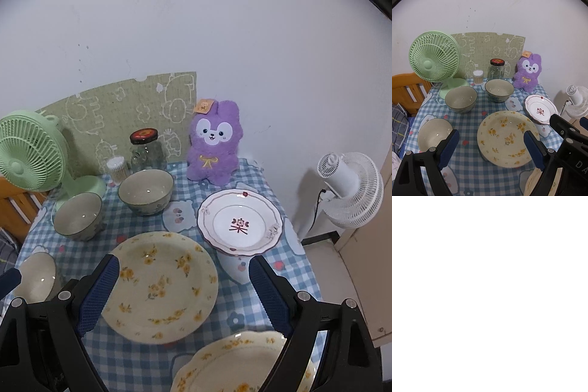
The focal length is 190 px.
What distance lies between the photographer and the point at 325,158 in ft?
1.64

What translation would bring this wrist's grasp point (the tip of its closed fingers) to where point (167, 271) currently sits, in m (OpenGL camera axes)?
(-0.042, -0.091, -0.184)

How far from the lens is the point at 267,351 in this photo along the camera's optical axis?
187 millimetres

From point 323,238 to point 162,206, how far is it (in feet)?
4.28

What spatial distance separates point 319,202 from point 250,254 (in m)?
0.45

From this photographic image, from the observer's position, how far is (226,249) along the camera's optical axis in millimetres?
315

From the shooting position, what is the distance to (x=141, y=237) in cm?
33.9

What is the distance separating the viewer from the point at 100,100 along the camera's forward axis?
0.41 meters

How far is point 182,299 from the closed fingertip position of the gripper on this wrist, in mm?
189

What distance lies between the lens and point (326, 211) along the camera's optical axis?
0.57m

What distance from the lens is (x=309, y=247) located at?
3.705 ft

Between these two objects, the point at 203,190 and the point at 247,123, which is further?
the point at 247,123

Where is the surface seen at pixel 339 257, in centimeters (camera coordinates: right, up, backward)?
(108.8, -43.4, -102.1)

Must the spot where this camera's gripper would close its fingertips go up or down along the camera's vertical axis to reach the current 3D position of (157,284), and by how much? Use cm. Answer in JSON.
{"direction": "down", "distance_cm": 10.9}

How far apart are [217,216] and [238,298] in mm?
184

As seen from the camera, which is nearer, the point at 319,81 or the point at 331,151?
the point at 319,81

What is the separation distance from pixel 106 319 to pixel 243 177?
47.2cm

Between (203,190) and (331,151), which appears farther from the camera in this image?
(331,151)

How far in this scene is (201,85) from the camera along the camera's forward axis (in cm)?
43.0

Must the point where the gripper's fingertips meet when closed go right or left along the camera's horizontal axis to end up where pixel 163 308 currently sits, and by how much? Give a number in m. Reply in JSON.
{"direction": "left", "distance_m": 0.043}

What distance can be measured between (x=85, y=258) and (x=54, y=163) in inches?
8.46

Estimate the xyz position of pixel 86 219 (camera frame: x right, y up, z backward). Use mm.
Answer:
(-259, -52, -383)

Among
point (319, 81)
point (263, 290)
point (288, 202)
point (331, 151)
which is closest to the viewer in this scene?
point (263, 290)

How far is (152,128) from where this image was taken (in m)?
0.46

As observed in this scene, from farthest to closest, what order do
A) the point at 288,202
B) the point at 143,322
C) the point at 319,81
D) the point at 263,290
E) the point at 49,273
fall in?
the point at 288,202, the point at 319,81, the point at 49,273, the point at 143,322, the point at 263,290

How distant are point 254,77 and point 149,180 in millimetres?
403

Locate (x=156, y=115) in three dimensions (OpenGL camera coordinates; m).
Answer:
(-0.106, 0.223, -0.470)
